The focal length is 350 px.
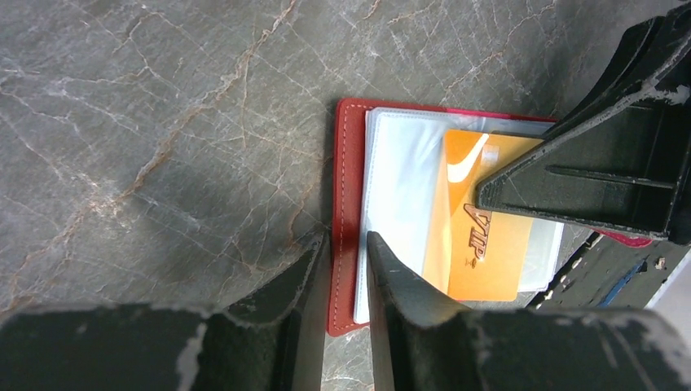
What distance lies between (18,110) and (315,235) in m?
0.099

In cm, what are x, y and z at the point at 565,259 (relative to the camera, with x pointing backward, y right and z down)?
(-24.5, 15.0, 4.4)

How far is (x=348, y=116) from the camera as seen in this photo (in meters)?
0.143

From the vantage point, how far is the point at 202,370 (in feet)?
0.107

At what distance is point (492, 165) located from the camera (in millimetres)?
172

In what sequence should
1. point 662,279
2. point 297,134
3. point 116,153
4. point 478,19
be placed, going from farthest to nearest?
point 662,279
point 478,19
point 297,134
point 116,153

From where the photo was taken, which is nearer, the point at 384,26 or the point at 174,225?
the point at 174,225

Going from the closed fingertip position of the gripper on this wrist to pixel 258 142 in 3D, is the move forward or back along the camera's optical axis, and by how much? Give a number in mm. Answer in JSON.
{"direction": "back", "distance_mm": 18}

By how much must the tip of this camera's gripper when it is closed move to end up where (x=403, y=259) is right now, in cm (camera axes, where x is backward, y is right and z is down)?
(-1.9, 2.7, 1.1)

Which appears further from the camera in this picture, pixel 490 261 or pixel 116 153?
pixel 490 261

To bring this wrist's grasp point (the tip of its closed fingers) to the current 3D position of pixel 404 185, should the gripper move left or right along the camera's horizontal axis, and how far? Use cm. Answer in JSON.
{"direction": "right", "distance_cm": 2.6}

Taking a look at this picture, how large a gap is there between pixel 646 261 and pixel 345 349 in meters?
0.279

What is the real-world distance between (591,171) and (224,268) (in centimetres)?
16.7

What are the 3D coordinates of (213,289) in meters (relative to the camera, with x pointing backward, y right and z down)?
(-0.135, -0.053, 0.036)

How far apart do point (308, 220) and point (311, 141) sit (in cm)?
3.3

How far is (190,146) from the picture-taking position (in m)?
0.121

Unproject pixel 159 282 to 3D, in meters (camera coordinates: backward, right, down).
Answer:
(-0.125, -0.069, 0.031)

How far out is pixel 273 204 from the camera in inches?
5.46

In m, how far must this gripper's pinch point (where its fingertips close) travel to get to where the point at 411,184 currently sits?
0.040

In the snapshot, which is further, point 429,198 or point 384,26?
point 429,198

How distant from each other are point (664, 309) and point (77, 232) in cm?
45.7

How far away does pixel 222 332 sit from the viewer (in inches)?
1.47

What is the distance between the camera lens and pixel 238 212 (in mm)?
133

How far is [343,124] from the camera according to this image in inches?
5.60

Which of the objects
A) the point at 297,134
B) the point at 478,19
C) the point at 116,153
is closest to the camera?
the point at 116,153

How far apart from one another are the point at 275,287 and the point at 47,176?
0.261 ft

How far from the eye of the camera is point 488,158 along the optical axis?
0.171 meters
